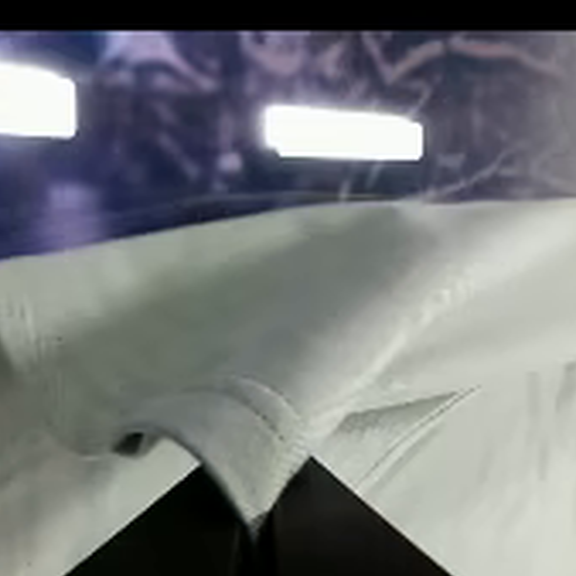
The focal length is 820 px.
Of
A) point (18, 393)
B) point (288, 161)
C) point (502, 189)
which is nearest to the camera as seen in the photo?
point (18, 393)

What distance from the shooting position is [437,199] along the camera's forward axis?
0.331m

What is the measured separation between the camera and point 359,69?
0.283 meters

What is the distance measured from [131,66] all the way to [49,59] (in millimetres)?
24

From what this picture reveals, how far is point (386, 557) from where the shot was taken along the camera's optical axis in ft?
0.380

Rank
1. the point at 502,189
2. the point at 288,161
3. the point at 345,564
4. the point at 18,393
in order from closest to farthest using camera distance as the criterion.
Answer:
the point at 345,564, the point at 18,393, the point at 288,161, the point at 502,189

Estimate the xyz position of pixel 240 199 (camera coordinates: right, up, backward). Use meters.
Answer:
(-0.014, 0.026, -0.244)

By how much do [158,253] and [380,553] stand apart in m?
0.119

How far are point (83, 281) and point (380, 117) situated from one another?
0.141 metres

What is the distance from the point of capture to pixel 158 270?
21.4 centimetres

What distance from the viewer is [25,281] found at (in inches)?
7.37

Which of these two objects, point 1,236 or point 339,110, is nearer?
point 1,236

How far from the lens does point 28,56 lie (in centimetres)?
18.8

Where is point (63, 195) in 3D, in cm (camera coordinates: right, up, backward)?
(-5.5, 2.3, -19.9)

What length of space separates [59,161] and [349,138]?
116 mm

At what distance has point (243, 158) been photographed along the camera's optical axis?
0.805 feet

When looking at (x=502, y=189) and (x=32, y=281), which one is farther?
(x=502, y=189)

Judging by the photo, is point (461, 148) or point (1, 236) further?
point (461, 148)

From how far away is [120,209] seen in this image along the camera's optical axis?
0.693 feet

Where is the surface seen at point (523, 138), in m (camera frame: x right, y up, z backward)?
(0.107, 0.068, -0.381)

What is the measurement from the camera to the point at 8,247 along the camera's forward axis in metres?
0.188

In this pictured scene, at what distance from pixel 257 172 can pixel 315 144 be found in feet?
0.095
